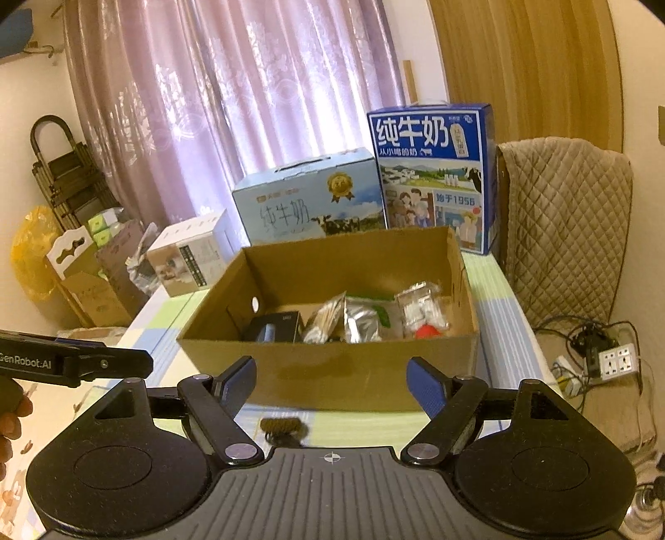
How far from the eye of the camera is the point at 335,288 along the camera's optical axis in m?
0.51

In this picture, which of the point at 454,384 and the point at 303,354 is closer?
the point at 454,384

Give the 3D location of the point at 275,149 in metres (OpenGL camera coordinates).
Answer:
(-0.278, 0.675, -1.404)

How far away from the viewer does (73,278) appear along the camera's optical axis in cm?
99.6

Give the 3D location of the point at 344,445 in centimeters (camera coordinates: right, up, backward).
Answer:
(1.3, -18.0, -32.2)

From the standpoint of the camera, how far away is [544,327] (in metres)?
0.71

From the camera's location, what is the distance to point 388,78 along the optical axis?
44.04 inches

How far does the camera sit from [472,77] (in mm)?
473

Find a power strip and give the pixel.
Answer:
(619, 362)

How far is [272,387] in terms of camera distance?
0.35 metres

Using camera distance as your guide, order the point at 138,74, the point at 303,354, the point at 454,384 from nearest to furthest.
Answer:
the point at 454,384 → the point at 303,354 → the point at 138,74

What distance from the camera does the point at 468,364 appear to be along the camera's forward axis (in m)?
0.27

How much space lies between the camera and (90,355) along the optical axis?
12.8cm

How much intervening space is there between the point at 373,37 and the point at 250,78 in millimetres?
595

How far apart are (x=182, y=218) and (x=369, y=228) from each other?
144.8 cm

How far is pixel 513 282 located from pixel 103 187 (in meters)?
2.24

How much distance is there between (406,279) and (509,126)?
0.42 meters

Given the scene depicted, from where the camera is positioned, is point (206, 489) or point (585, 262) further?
point (585, 262)
